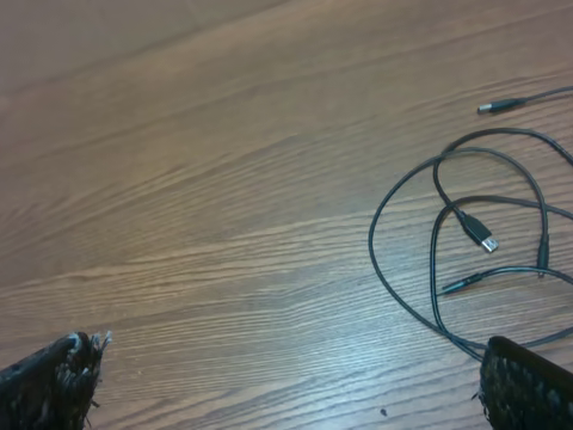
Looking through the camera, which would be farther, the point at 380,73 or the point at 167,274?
the point at 380,73

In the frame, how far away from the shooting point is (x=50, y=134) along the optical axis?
0.62 metres

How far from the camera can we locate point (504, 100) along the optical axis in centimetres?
41.8

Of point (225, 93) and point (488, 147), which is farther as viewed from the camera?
point (225, 93)

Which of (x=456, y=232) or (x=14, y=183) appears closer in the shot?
(x=456, y=232)

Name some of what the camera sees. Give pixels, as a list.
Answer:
- cables (475, 231)

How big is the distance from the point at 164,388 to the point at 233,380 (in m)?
0.08

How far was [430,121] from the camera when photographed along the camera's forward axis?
0.45 m

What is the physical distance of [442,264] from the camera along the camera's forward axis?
38.0 centimetres

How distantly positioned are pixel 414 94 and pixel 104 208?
0.43 meters

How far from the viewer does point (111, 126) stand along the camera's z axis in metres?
0.59

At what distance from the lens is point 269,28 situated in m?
0.59

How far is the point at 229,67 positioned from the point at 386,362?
1.484ft

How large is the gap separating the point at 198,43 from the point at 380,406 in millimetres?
566

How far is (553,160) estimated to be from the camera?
0.39 metres

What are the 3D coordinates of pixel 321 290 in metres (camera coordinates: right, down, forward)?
(0.037, 0.079, 0.403)

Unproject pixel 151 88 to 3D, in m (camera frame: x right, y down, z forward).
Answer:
(-0.209, -0.195, 0.602)

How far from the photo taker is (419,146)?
0.44m
